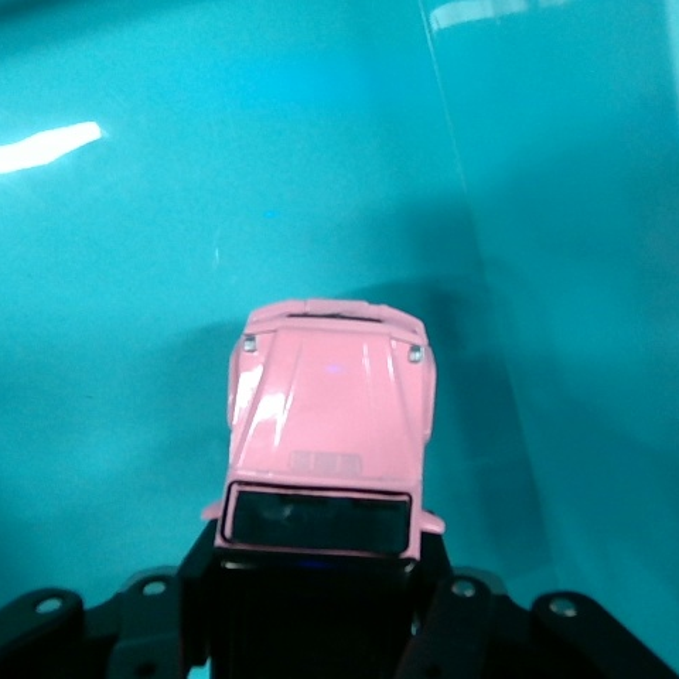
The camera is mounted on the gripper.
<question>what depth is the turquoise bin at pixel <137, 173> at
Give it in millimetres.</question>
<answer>about 167 millimetres</answer>
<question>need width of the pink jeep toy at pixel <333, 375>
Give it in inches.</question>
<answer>about 1.8 inches</answer>
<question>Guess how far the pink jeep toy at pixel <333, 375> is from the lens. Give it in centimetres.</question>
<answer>about 12.4 centimetres</answer>
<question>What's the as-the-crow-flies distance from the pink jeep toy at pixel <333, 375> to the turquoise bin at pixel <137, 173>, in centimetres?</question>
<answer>about 9.7 centimetres</answer>
